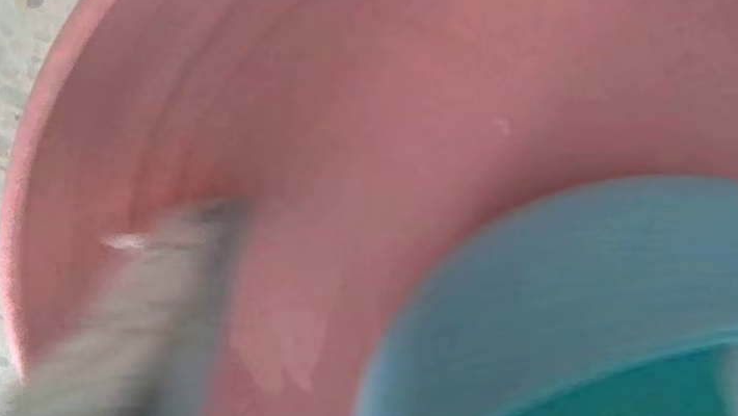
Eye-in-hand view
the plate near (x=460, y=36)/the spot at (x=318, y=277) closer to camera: the plate near (x=460, y=36)
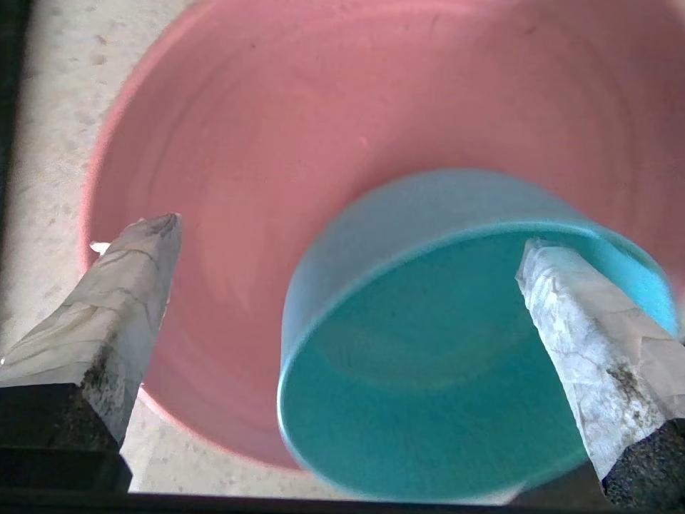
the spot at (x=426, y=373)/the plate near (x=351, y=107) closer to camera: the plate near (x=351, y=107)
